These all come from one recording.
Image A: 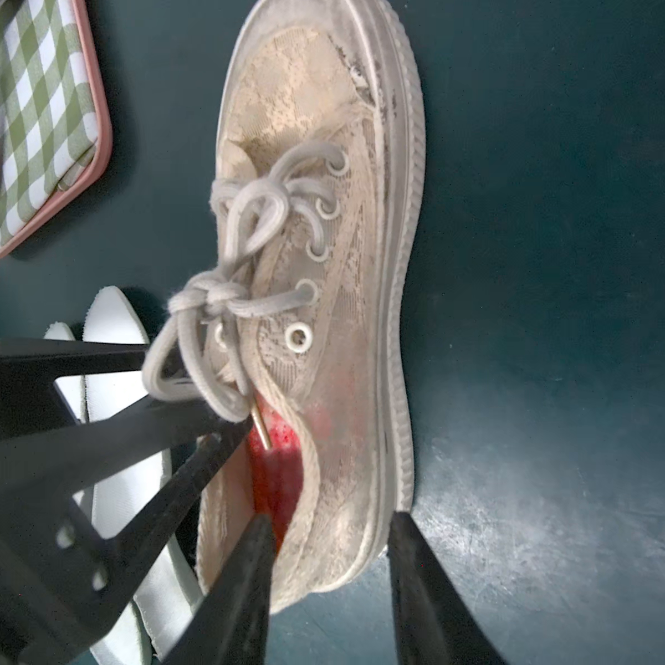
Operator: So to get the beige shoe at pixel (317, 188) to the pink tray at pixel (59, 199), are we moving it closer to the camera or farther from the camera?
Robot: Farther
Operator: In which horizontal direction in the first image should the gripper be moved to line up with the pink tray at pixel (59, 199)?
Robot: Left
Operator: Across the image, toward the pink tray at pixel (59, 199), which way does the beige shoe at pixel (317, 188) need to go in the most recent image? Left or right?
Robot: Left
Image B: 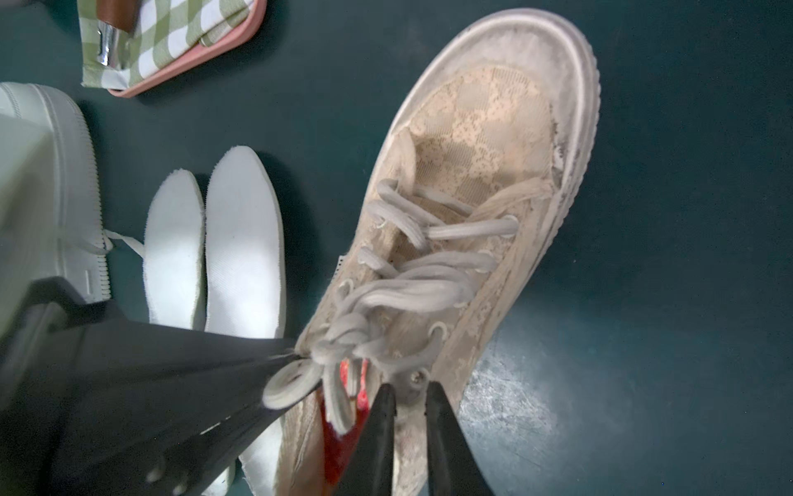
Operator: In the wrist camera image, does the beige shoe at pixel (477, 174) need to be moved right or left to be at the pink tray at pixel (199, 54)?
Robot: Left
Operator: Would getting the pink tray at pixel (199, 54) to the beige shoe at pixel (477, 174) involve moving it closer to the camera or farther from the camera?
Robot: Closer
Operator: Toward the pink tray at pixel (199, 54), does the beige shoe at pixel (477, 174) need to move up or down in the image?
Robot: Up
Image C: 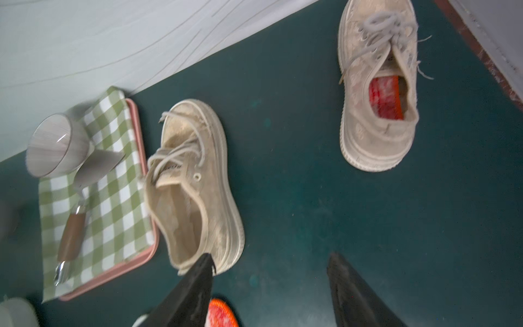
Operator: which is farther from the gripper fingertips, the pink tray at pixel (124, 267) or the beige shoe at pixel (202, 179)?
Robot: The pink tray
